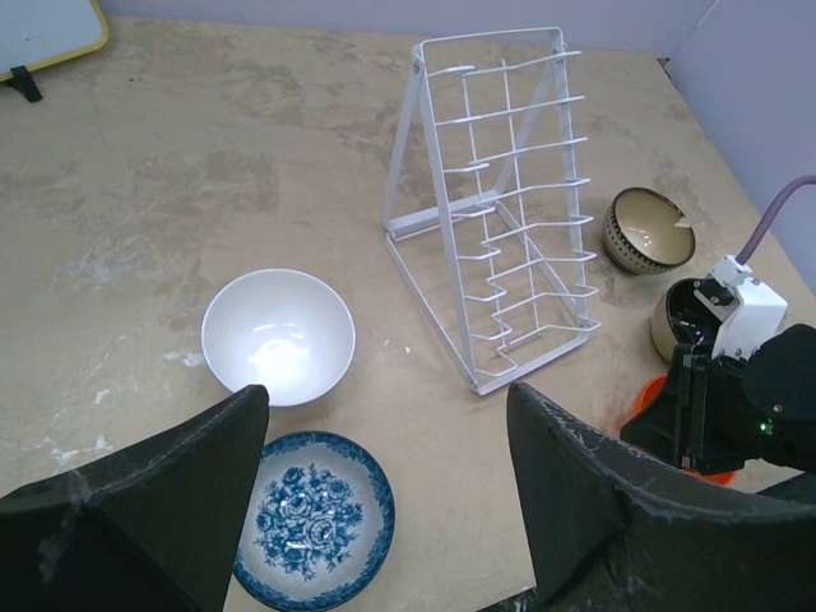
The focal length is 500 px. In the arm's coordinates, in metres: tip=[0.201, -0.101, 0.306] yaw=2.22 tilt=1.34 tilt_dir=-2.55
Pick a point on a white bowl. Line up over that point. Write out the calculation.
White bowl: pixel (276, 328)
Spot straight below the gripper: (302, 510)
Error right in the picture ≈ -0.040 m
Error up in the picture ≈ 0.141 m
Picture right, in the arm's axes = (cos(yaw), sin(yaw)) = (cos(2.22), sin(2.22)) = (-0.605, 0.797)
Picture up, in the arm's axes = (-sin(yaw), cos(yaw)) = (-0.797, -0.605)
Move = error right * picture right + error up * picture up = -0.040 * (-0.605, 0.797) + 0.141 * (-0.797, -0.605) = (-0.088, -0.117) m
New position = tip + move = (0.201, -0.101) + (-0.088, -0.117) = (0.113, -0.218) m
Distance to move = sqrt((-0.088)^2 + (-0.117)^2) = 0.146 m
Lined up to begin with (within 0.02 m)? 0.146 >= 0.02, so no
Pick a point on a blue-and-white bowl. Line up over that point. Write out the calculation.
Blue-and-white bowl: pixel (319, 528)
Spot straight below the gripper: (302, 510)
Error right in the picture ≈ 0.014 m
Error up in the picture ≈ -0.013 m
Picture right, in the arm's axes = (cos(yaw), sin(yaw)) = (cos(2.22), sin(2.22)) = (-0.605, 0.797)
Picture up, in the arm's axes = (-sin(yaw), cos(yaw)) = (-0.797, -0.605)
Move = error right * picture right + error up * picture up = 0.014 * (-0.605, 0.797) + (-0.013) * (-0.797, -0.605) = (0.002, 0.019) m
New position = tip + move = (0.201, -0.101) + (0.002, 0.019) = (0.203, -0.082) m
Distance to move = sqrt(0.002^2 + 0.019^2) = 0.019 m
Lined up to begin with (within 0.02 m)? 0.019 < 0.02, so yes
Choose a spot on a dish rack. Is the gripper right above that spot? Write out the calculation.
Dish rack: pixel (508, 313)
Spot straight below the gripper: (302, 510)
Error right in the picture ≈ 0.199 m
Error up in the picture ≈ 0.209 m
Picture right, in the arm's axes = (cos(yaw), sin(yaw)) = (cos(2.22), sin(2.22)) = (-0.605, 0.797)
Picture up, in the arm's axes = (-sin(yaw), cos(yaw)) = (-0.797, -0.605)
Move = error right * picture right + error up * picture up = 0.199 * (-0.605, 0.797) + 0.209 * (-0.797, -0.605) = (-0.287, 0.032) m
New position = tip + move = (0.201, -0.101) + (-0.287, 0.032) = (-0.086, -0.069) m
Distance to move = sqrt((-0.287)^2 + 0.032^2) = 0.289 m
Lined up (within 0.02 m)? 0.289 >= 0.02, so no
